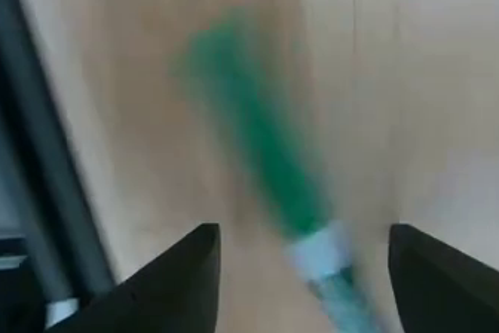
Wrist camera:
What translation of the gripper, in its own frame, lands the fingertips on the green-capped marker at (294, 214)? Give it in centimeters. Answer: Left by 0.2 cm / up by 0.6 cm / back by 0.1 cm.
